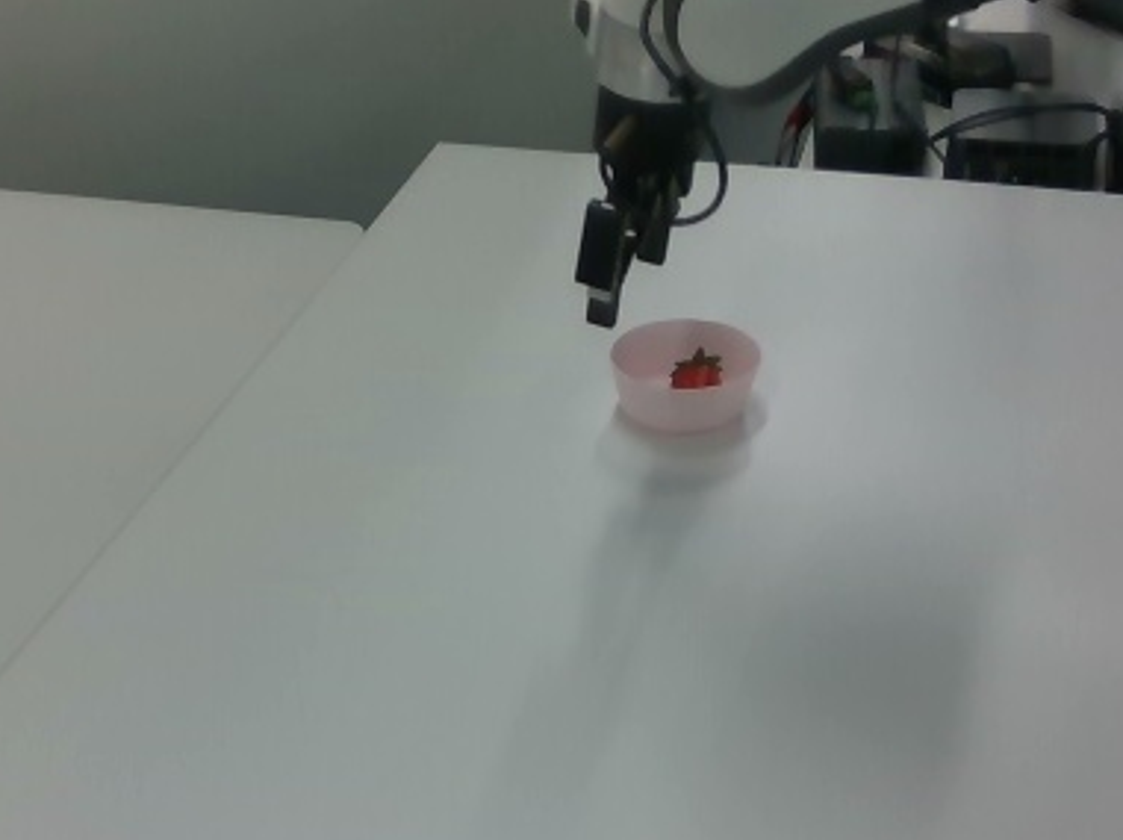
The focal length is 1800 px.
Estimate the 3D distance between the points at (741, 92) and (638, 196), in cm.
17.7
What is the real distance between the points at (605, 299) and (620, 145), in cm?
10.6
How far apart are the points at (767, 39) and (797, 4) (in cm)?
2.4
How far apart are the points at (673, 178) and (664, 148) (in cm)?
5.8
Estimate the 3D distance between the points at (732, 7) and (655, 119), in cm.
17.6
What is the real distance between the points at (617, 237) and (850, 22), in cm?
24.6
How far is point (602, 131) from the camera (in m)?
1.19
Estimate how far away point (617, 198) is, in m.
1.19
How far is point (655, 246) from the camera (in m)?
1.31
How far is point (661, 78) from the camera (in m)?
1.13
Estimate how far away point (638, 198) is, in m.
1.20
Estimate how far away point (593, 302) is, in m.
1.25
